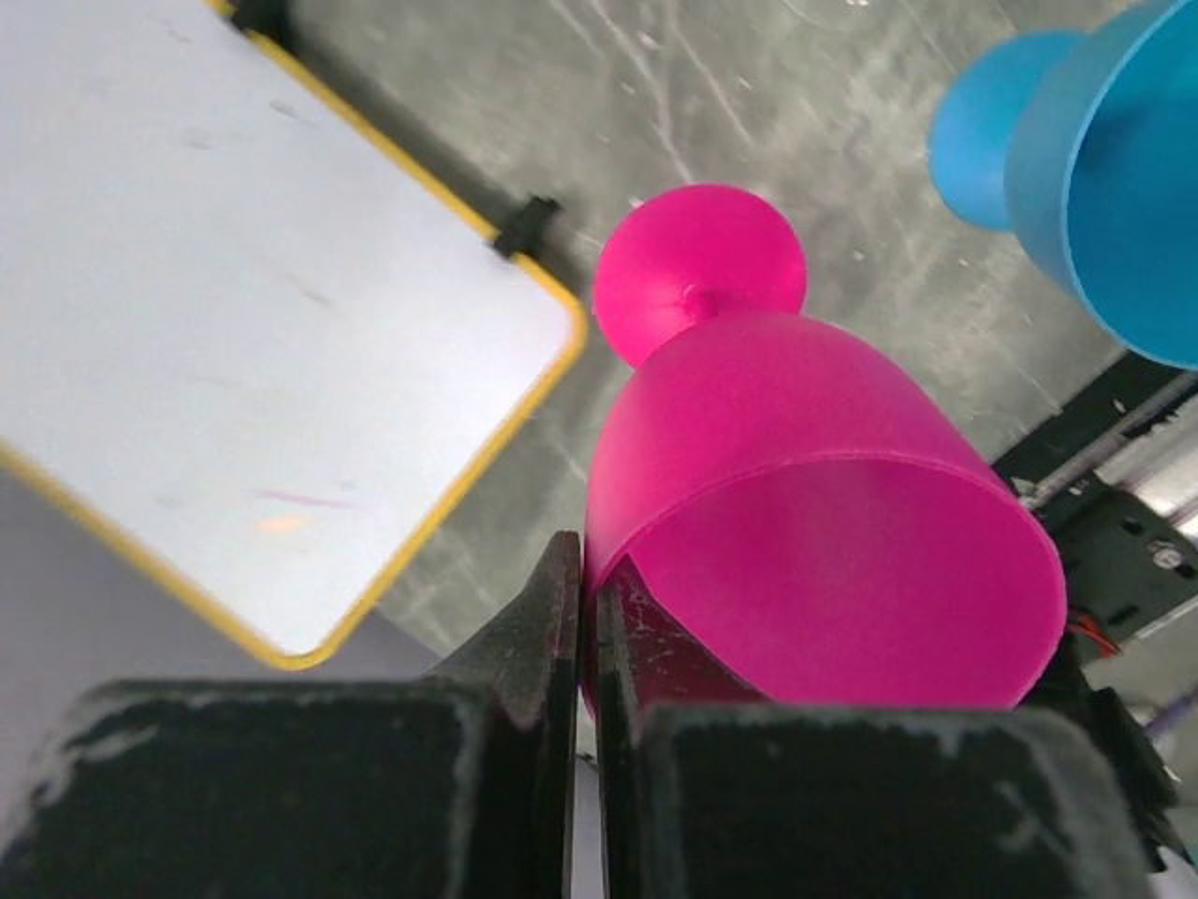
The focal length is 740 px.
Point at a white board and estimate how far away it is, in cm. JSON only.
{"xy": [272, 347], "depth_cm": 32.1}
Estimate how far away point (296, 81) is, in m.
0.322
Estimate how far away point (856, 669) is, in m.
0.158
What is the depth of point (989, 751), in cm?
3.2
